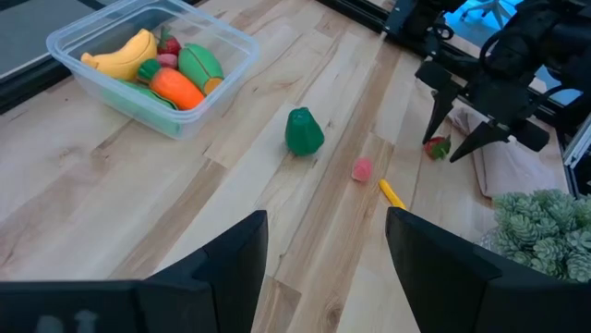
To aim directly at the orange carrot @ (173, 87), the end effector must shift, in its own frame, up.
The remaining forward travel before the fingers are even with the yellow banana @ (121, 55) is 27.3 cm.
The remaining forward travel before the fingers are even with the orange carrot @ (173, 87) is 26.2 cm.
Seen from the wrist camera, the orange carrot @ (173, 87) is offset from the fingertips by 15.7 cm to the left.
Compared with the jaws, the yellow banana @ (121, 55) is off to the left.
